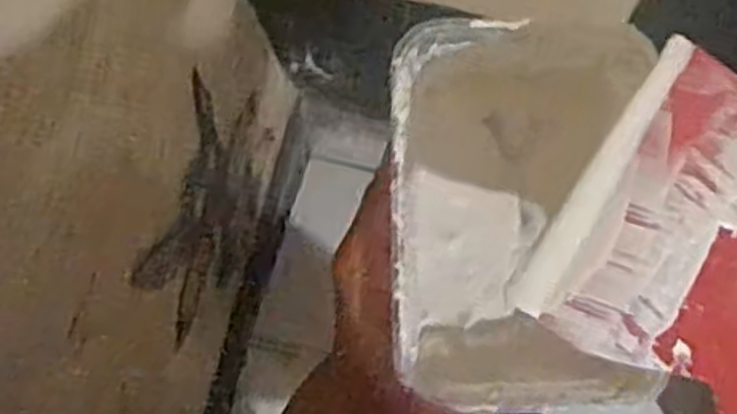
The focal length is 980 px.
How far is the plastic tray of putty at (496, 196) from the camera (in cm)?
44.3
